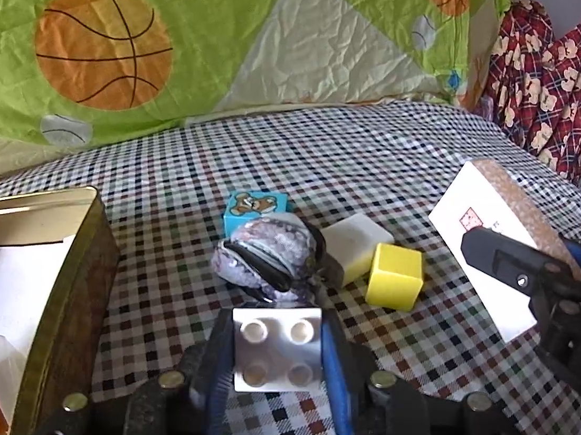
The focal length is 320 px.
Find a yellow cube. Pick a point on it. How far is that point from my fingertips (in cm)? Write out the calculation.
Where the fingertips would meet: at (275, 321), depth ≈ 13.1 cm
Yellow cube: at (395, 284), depth ≈ 16.8 cm
Ahead = object depth - fingertip depth = 16.8 - 13.1 = 3.7 cm
Right of the fingertips ≈ 6.6 cm
Down from the fingertips ≈ -0.8 cm
Total distance = sqrt(ahead^2 + right^2 + down^2) = sqrt(3.7^2 + 6.6^2 + (-0.8)^2) = 7.6 cm
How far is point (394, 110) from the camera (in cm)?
45.6
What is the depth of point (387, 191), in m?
0.280
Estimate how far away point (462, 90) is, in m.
0.508
